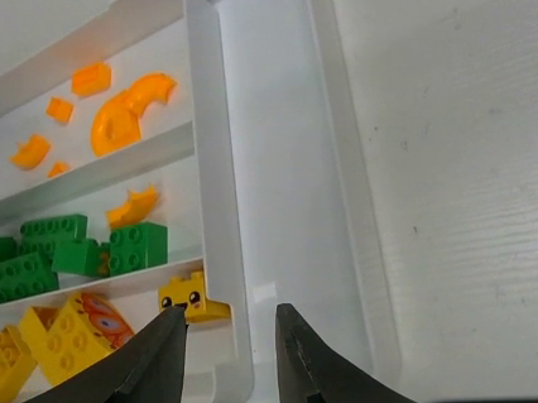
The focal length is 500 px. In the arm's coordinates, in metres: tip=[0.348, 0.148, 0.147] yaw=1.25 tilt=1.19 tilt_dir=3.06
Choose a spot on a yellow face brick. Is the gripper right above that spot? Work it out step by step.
Yellow face brick: pixel (185, 292)
Going straight down, the gripper lands at: (362, 339)
Error right in the image ~ -0.082 m
Error up in the image ~ 0.027 m
Image right, in the arm's axes = (cos(yaw), sin(yaw)) = (cos(1.25), sin(1.25)) = (0.315, 0.949)
Image up, in the arm's axes = (-sin(yaw), cos(yaw)) = (-0.949, 0.315)
Move = error right * image right + error up * image up = -0.082 * (0.315, 0.949) + 0.027 * (-0.949, 0.315) = (-0.051, -0.069) m
Goal = tip + move = (0.348, 0.148) + (-0.051, -0.069) = (0.297, 0.079) m
Distance to move = sqrt((-0.051)**2 + (-0.069)**2) = 0.086 m
Lined up (within 0.02 m)? 0.086 >= 0.02, so no
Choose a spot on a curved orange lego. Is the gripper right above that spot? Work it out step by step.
Curved orange lego: pixel (35, 149)
Going straight down, the gripper lands at: (362, 339)
Error right in the image ~ -0.249 m
Error up in the image ~ 0.160 m
Image right, in the arm's axes = (cos(yaw), sin(yaw)) = (cos(1.25), sin(1.25)) = (0.315, 0.949)
Image up, in the arm's axes = (-sin(yaw), cos(yaw)) = (-0.949, 0.315)
Move = error right * image right + error up * image up = -0.249 * (0.315, 0.949) + 0.160 * (-0.949, 0.315) = (-0.230, -0.186) m
Goal = tip + move = (0.348, 0.148) + (-0.230, -0.186) = (0.118, -0.038) m
Distance to move = sqrt((-0.230)**2 + (-0.186)**2) = 0.296 m
Lined up (within 0.02 m)? 0.296 >= 0.02, so no
